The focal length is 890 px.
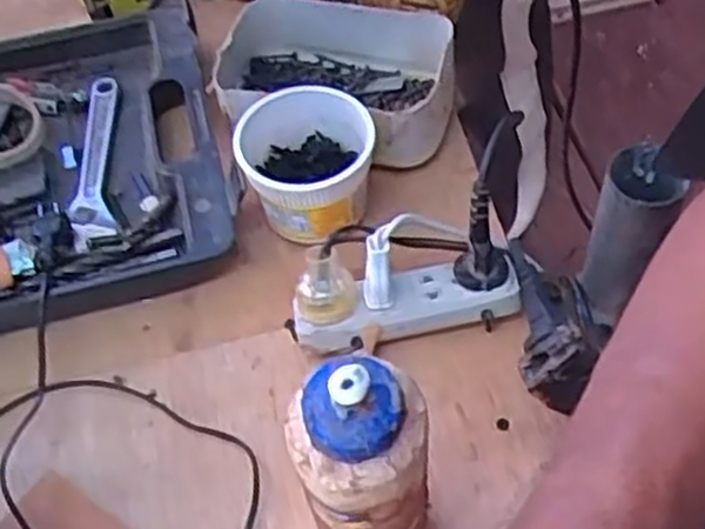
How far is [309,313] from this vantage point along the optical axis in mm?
566

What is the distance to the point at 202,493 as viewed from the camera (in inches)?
21.29

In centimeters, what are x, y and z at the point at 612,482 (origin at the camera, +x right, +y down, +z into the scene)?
(7.8, 6.5, 26.4)

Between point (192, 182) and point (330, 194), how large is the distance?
123 millimetres

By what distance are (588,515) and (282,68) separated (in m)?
0.561

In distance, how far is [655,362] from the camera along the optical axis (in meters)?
0.291

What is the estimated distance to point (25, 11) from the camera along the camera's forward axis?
85.6cm

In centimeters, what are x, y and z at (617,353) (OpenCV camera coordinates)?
(9.2, 3.1, 30.6)

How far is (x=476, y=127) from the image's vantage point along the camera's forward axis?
1211 mm

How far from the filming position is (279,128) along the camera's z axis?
25.20 inches

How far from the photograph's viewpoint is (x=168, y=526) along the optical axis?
0.533 m

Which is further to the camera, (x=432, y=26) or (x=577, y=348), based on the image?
(x=432, y=26)

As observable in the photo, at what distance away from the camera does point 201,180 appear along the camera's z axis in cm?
65.5

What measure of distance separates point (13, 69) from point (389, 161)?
1.126 feet

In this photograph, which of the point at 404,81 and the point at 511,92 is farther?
the point at 511,92

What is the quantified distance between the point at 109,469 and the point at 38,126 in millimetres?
308

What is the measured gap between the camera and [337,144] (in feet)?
2.148

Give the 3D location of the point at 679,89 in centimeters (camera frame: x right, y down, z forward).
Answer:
(67.1, -35.8, 180.4)

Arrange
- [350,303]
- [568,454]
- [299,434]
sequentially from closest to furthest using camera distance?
[568,454]
[299,434]
[350,303]

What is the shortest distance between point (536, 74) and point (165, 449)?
803mm

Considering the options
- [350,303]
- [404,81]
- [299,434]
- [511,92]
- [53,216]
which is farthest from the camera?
[511,92]

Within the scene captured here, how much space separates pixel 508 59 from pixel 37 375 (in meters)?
0.755
